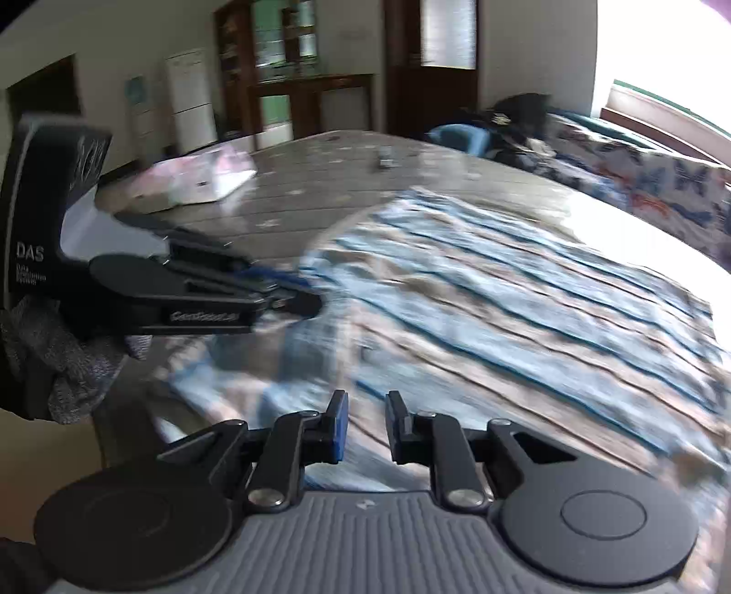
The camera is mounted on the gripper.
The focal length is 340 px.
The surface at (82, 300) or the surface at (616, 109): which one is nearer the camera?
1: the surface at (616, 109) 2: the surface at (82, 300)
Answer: 2
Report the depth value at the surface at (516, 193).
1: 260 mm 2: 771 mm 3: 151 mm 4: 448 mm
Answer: 4
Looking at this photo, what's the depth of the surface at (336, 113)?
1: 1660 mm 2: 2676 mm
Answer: 2
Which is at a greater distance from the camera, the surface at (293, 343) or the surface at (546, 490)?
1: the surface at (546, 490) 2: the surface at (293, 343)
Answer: 2
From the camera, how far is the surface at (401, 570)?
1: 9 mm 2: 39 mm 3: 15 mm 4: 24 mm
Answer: 2
